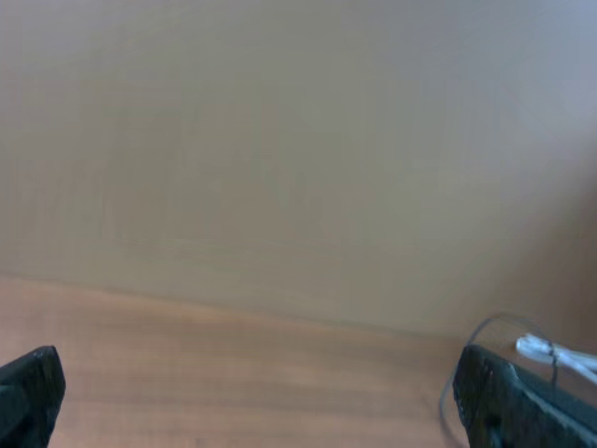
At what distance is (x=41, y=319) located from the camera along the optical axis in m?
0.505

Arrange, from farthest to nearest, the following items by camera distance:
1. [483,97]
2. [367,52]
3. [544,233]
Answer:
[544,233]
[483,97]
[367,52]

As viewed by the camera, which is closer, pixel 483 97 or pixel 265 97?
pixel 265 97

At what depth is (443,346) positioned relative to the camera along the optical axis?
2.686 feet

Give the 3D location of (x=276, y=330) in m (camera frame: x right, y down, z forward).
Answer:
(-0.038, 0.177, 0.672)

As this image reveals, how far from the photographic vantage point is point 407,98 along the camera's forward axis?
66.3cm

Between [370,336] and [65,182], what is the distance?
0.578 meters

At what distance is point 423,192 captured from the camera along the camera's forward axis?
28.74 inches

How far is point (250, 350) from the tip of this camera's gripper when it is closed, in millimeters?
525

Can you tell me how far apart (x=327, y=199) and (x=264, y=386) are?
312 mm

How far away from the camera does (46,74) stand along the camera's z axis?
0.504 metres

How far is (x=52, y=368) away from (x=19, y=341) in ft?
1.556

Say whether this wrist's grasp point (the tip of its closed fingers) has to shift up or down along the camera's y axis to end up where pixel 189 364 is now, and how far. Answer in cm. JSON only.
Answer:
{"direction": "down", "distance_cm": 15.0}

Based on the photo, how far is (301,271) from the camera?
2.337 ft

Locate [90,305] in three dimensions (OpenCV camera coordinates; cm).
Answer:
(-30.8, 12.0, 56.8)

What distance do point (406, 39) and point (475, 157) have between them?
24.5cm

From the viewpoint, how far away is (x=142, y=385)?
45.5 cm

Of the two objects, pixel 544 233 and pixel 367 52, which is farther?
pixel 544 233

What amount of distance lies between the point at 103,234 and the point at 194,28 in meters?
0.328

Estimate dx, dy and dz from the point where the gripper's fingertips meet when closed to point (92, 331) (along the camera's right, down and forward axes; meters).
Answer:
(-0.266, 0.110, 0.420)

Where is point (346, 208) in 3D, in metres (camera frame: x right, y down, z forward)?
(0.079, -0.026, 0.697)

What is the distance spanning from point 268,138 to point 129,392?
396 mm

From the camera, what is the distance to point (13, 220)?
1.799 ft

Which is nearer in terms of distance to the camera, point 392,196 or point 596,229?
point 392,196

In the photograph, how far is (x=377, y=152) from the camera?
0.679 metres

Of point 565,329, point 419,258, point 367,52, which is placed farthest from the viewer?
point 565,329

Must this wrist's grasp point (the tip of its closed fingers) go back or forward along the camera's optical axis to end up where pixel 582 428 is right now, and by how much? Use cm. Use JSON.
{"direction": "back", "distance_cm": 3.0}
